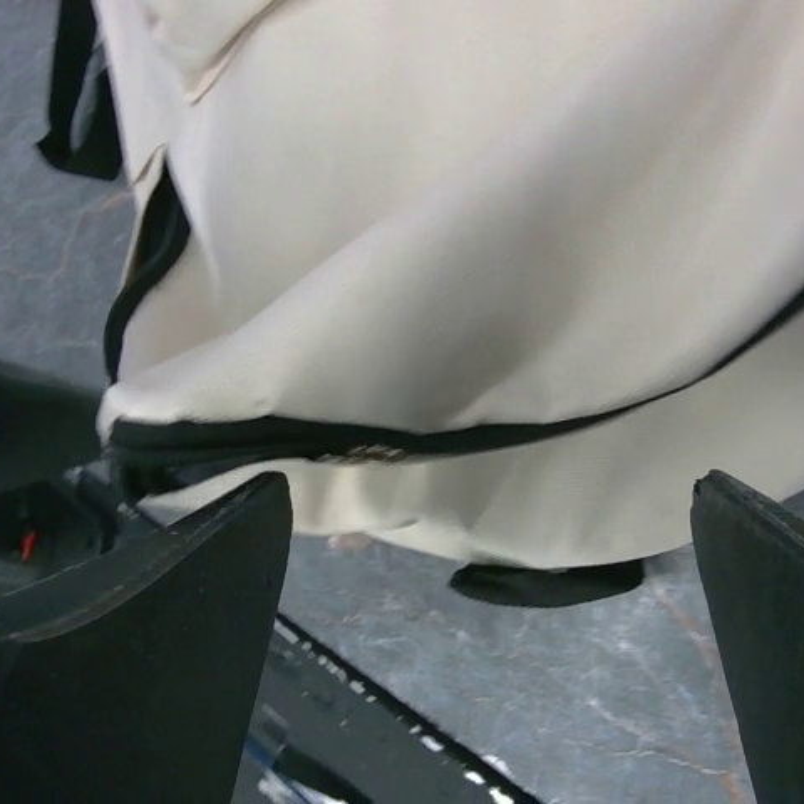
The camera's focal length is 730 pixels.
<question>Taking the partly undone black zipper at <149, 448> as the fixed target, in which direction, right or left, must the cream canvas student bag at <558, 238> travel within the frame?</question>
<answer>Left.</answer>
<question>To be placed on the partly undone black zipper at <149, 448>, does the cream canvas student bag at <558, 238> have to go down or up in the frame?</question>
<answer>Down.</answer>
